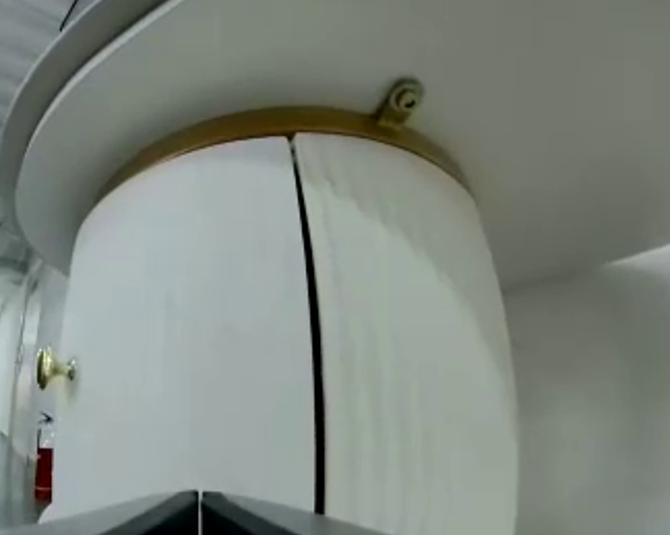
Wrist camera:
How far does the spot at pixel (211, 389) lie from the point of view of this shot? (Unit: millimetres)
102
How distant is the spot at pixel (211, 389) from the spot at pixel (458, 106)? (Unit: millimetres)
209
Can you measure the spot at pixel (131, 335) to the spot at pixel (348, 428)? (Unit: millimetres)
98
Give me the range from the camera to the spot at pixel (348, 428). (Unit: millimetres)
106
How far into the scene is the spot at pixel (38, 162), counting from the camera? (Unit: millimetres)
151
What's the range from the camera to the spot at pixel (458, 106)? (Unit: millimetres)
198
